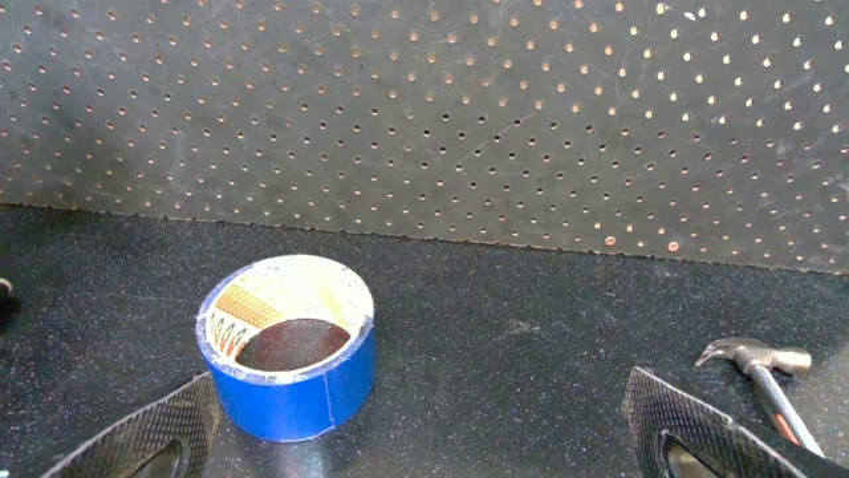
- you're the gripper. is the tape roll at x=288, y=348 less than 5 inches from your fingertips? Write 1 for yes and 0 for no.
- 0
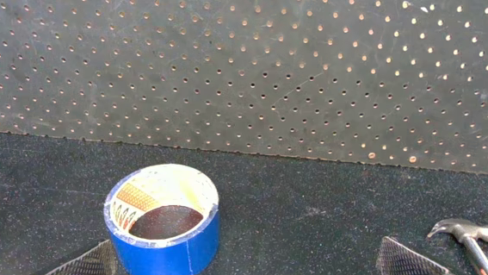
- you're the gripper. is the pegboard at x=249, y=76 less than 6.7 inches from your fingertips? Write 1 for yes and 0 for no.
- 0
